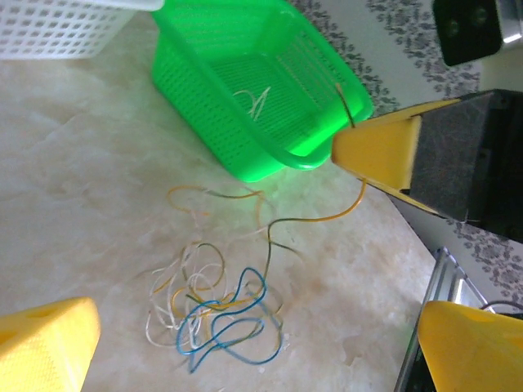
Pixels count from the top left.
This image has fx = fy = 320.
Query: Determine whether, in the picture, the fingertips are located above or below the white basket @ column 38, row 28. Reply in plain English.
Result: The fingertips appear below the white basket @ column 38, row 28 in the picture.
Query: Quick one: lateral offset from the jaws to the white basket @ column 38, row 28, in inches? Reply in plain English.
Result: The lateral shift required before the jaws line up with the white basket @ column 38, row 28 is 7.4 inches to the left.
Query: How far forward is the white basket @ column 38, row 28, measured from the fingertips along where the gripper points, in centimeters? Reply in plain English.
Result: The white basket @ column 38, row 28 lies ahead of the gripper tips, along the gripper axis, by 23.5 centimeters.
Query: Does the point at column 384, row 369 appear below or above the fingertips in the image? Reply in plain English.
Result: In the image, the point at column 384, row 369 is below the fingertips.
